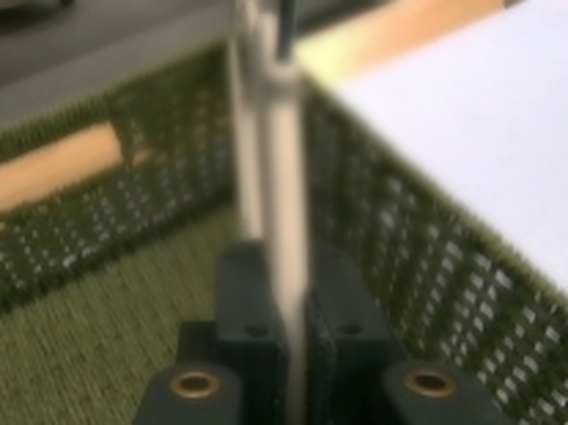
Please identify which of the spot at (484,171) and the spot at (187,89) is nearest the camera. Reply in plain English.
Measured from the camera, the closer of the spot at (484,171) and the spot at (187,89) is the spot at (187,89).
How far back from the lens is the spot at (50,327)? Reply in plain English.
Relative to the camera, the spot at (50,327) sits at a depth of 33.0 cm.
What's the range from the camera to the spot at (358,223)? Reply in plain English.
The picture puts the spot at (358,223) at a depth of 31.1 cm.
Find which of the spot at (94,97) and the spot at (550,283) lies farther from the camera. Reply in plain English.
Of the spot at (94,97) and the spot at (550,283), the one with the larger depth is the spot at (94,97).
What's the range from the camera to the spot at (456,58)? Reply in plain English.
The distance from the camera to the spot at (456,58) comes out to 52.0 cm.
